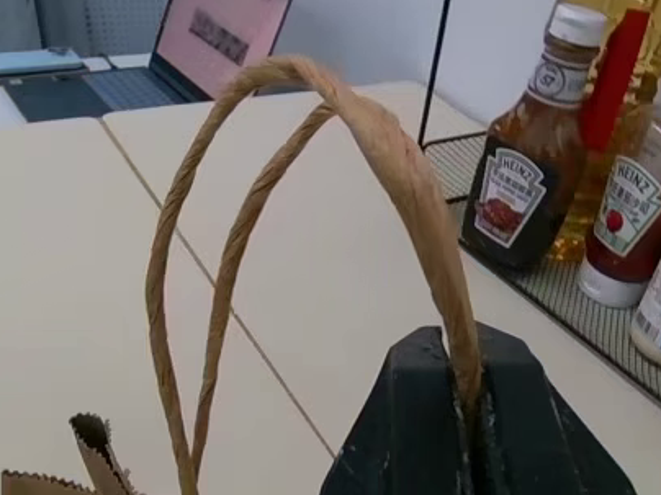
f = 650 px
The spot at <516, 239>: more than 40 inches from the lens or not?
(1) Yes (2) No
2
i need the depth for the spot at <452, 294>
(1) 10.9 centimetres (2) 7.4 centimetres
2
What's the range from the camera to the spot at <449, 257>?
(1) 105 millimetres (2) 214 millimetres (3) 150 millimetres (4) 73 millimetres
4
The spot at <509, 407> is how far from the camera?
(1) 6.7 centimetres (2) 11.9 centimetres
1
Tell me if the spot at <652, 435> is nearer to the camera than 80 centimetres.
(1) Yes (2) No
1
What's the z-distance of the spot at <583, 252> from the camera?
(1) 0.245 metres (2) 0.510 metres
2
